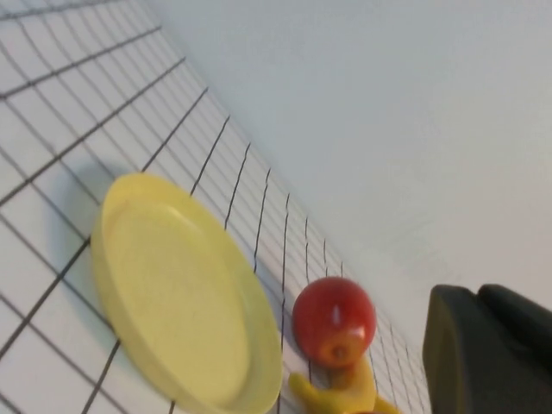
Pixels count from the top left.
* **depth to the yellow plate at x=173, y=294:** 36.2 cm
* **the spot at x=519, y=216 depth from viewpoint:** 76.7 cm
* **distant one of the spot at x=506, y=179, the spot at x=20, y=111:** the spot at x=506, y=179
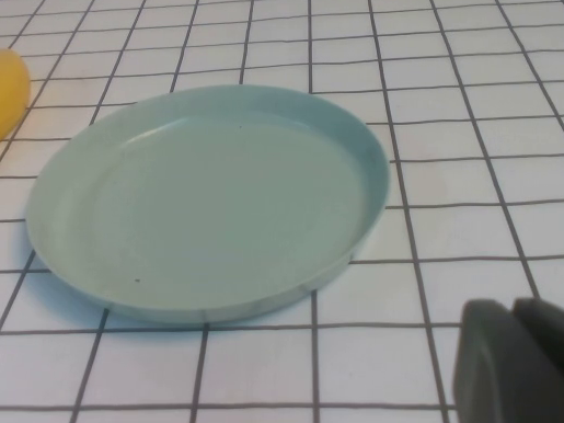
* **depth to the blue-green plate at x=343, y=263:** 31.1 cm
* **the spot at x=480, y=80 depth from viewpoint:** 45.0 cm
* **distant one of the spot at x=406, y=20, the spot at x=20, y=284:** the spot at x=406, y=20
